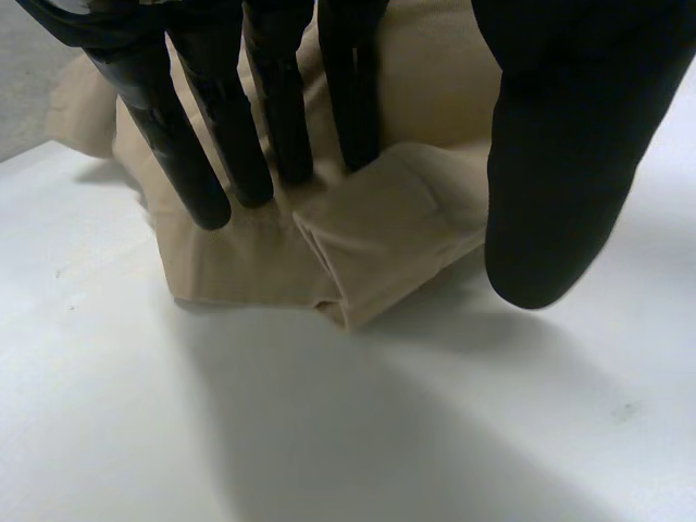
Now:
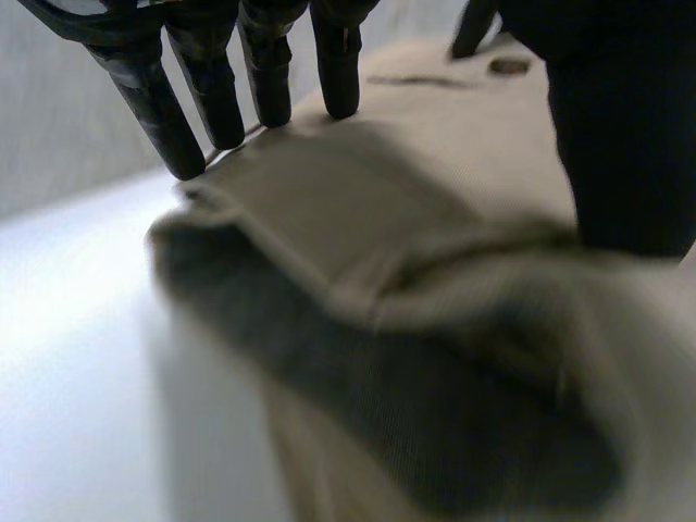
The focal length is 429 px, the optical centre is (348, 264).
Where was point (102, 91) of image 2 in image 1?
out of view
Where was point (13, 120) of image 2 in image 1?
out of view
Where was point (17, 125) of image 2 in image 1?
out of view
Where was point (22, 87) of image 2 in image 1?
out of view
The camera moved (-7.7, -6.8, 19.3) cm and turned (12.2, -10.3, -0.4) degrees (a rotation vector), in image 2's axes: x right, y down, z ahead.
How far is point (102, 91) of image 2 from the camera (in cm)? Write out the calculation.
Same point in image 1: out of view, so can't triangulate
Depth ≈ 47.4 cm
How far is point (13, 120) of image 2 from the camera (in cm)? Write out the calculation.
Same point in image 1: out of view, so can't triangulate
Depth ≈ 44.2 cm
